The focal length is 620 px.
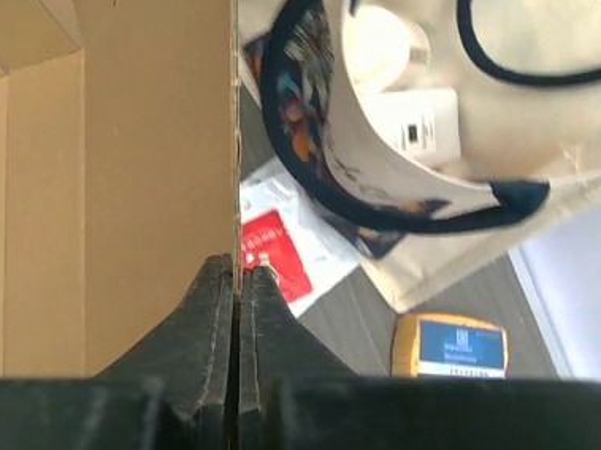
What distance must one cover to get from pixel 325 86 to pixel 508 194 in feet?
0.515

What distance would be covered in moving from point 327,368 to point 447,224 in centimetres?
31.6

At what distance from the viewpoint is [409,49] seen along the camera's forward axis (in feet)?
1.664

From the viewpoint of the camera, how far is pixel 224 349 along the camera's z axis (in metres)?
0.092

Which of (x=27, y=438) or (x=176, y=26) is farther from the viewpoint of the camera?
(x=176, y=26)

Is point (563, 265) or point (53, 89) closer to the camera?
point (53, 89)

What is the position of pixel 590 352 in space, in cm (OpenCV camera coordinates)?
(30.7, 13.5, 69.1)

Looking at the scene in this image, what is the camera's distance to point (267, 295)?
118 millimetres

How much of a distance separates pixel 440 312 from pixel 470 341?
0.140 ft

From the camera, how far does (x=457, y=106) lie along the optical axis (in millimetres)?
606

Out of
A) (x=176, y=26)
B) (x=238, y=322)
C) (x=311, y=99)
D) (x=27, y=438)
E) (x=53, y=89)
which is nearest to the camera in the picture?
(x=27, y=438)

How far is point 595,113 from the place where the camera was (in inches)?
19.49

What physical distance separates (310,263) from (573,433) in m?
0.515

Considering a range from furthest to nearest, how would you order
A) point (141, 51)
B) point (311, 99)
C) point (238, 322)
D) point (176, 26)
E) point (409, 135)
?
point (409, 135)
point (311, 99)
point (141, 51)
point (176, 26)
point (238, 322)

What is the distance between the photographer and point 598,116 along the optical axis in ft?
1.618

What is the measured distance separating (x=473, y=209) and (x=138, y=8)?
23.3 centimetres

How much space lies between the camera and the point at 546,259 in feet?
2.264

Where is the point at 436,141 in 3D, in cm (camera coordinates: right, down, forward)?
(12.3, -7.6, 57.4)

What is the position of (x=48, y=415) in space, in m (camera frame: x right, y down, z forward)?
(-0.014, 0.010, 0.033)

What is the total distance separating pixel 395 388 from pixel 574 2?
555mm

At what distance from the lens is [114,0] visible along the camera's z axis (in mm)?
269

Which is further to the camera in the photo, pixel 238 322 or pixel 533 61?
pixel 533 61

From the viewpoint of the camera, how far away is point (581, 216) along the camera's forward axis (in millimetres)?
641
